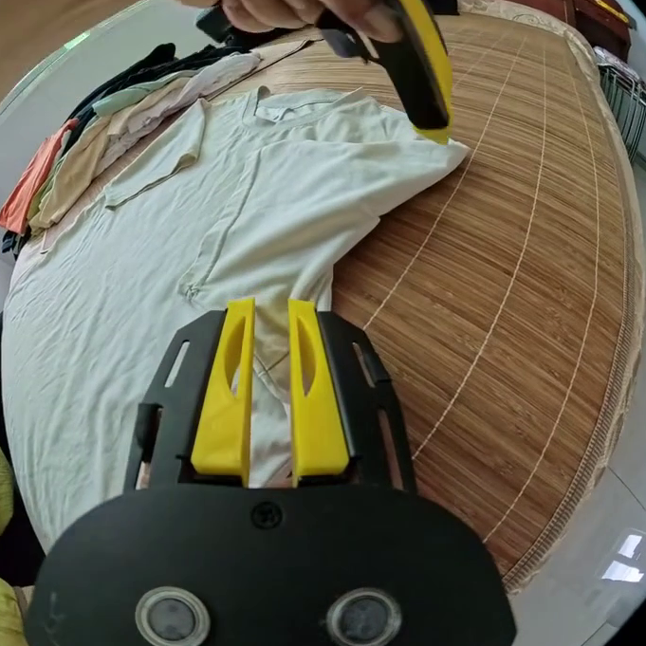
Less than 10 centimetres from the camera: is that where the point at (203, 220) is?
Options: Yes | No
No
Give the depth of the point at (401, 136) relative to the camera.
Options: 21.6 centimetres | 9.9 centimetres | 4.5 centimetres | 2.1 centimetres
21.6 centimetres
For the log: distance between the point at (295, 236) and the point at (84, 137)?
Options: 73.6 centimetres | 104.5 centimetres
73.6 centimetres
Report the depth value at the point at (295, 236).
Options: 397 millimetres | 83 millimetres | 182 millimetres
182 millimetres
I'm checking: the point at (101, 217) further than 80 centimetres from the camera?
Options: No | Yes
No
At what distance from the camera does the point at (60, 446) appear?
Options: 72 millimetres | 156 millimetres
156 millimetres
